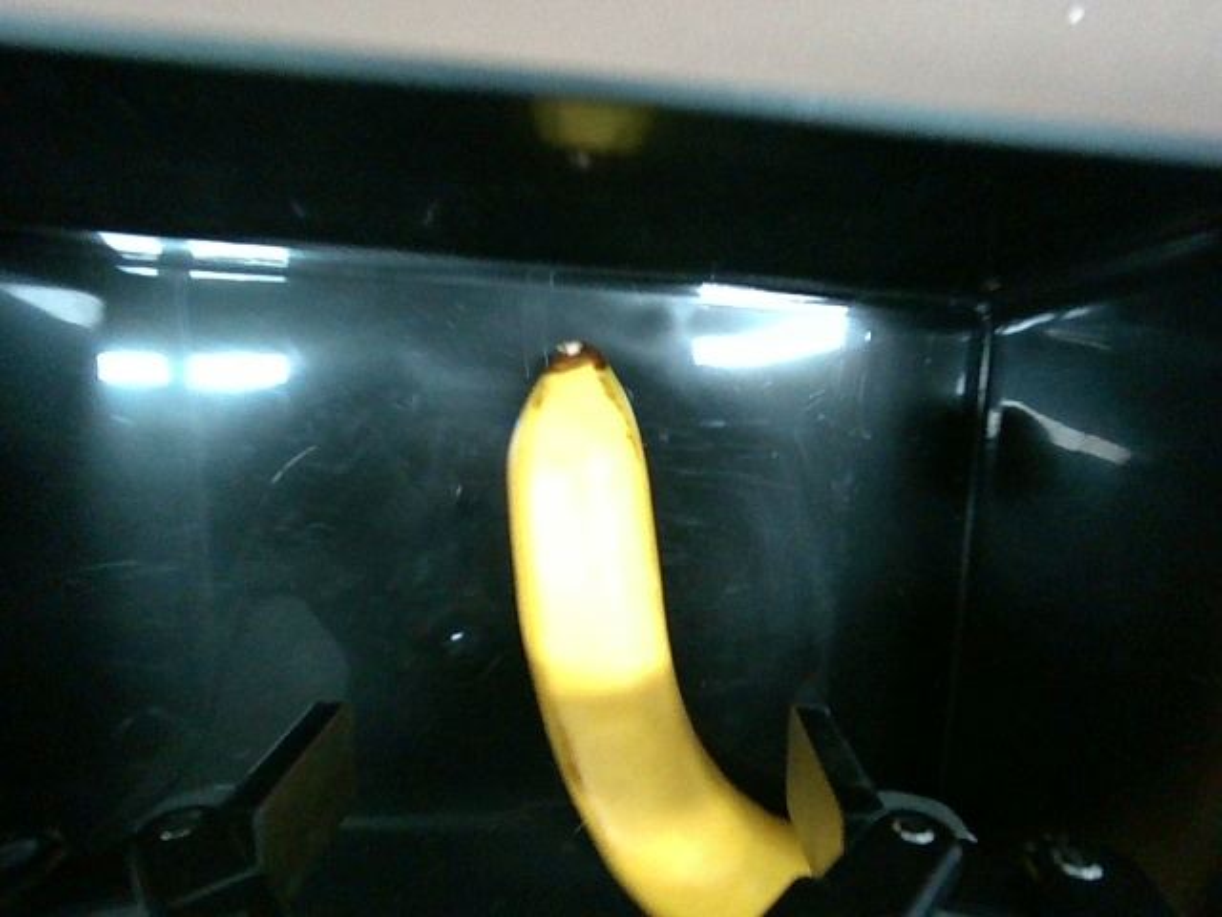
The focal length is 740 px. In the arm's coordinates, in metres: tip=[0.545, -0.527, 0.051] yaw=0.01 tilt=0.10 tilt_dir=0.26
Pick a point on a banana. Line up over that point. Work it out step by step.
Banana: at (684, 841)
Spot straight below the gripper: (569, 725)
Gap right in the image ≈ 0.028 m
Gap up in the image ≈ -0.029 m
Image right, in the arm's axes = (cos(yaw), sin(yaw)) = (cos(0.01), sin(0.01)) = (1.000, 0.010)
Image up, in the arm's axes = (-sin(yaw), cos(yaw)) = (-0.010, 1.000)
Move = gap right × image right + gap up × image up = 0.028 × (1.000, 0.010) + (-0.029) × (-0.010, 1.000) = (0.028, -0.029) m
New position = tip + move = (0.545, -0.527) + (0.028, -0.029) = (0.573, -0.556) m
Distance to move = √(0.028² + (-0.029)²) = 0.040 m
Lined up before the move (within 0.02 m)? 0.040 ≥ 0.02, so no
